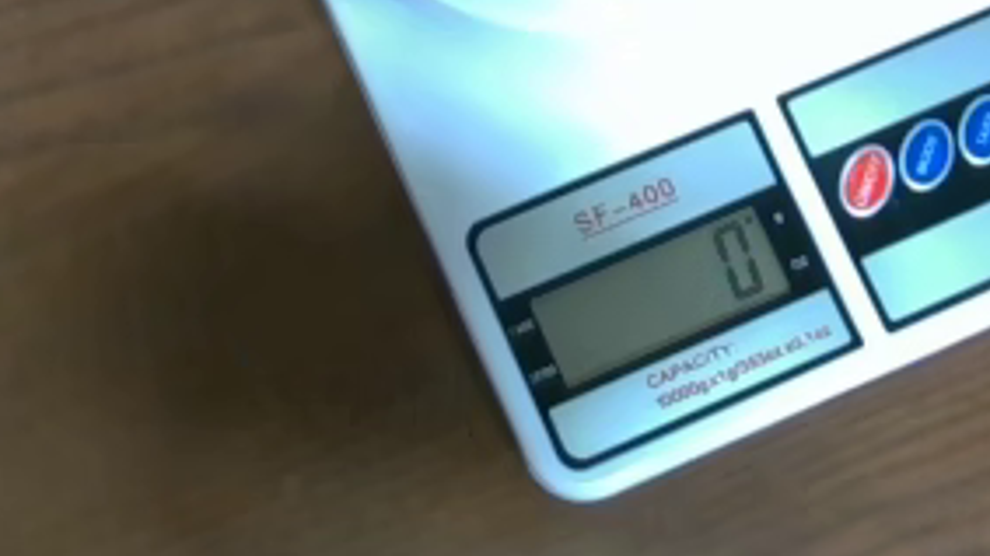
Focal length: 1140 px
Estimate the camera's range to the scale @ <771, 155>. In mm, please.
Depth: 241 mm.

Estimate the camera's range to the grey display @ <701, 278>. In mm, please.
Depth: 237 mm.

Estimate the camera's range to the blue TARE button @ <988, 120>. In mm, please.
Depth: 243 mm.

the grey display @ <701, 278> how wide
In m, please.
Approximately 0.020 m.

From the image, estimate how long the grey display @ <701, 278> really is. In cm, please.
Roughly 5.1 cm at its longest.

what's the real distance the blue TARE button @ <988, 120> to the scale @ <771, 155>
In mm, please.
About 48 mm apart.

